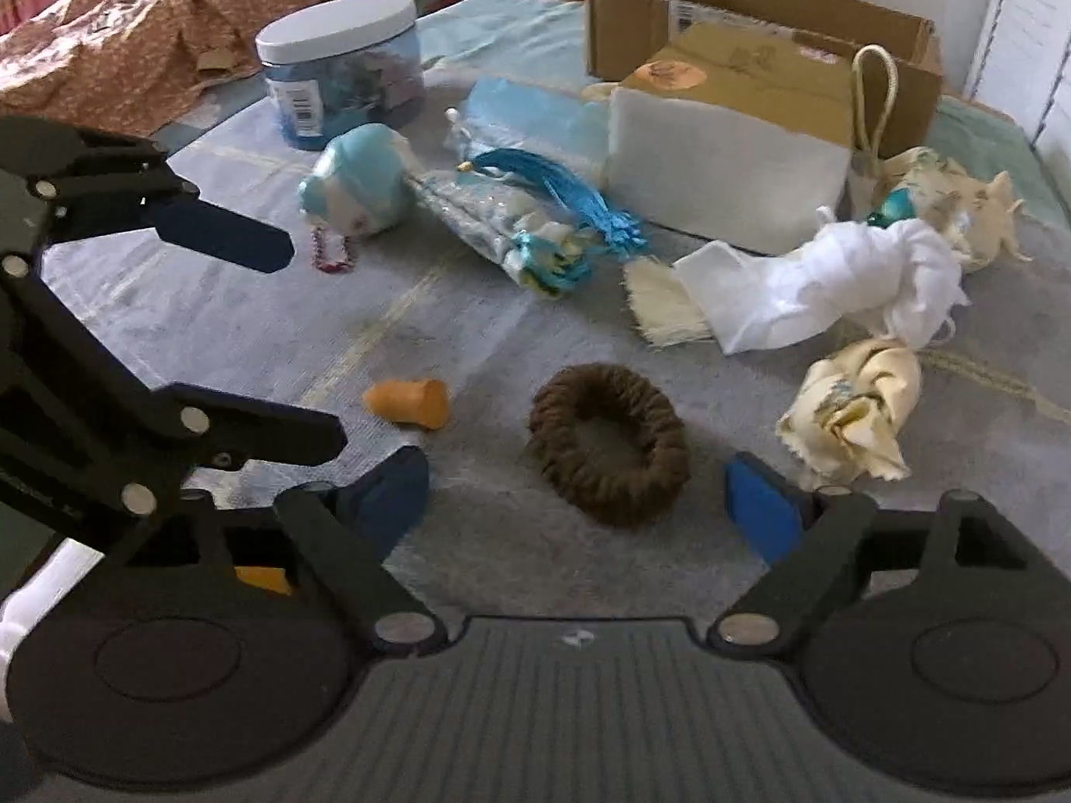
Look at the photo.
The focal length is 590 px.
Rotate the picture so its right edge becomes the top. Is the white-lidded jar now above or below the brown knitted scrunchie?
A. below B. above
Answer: A.
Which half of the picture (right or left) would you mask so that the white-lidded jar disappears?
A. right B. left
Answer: B.
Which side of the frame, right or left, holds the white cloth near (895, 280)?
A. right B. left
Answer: A.
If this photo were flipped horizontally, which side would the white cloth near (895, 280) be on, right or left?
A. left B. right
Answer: A.
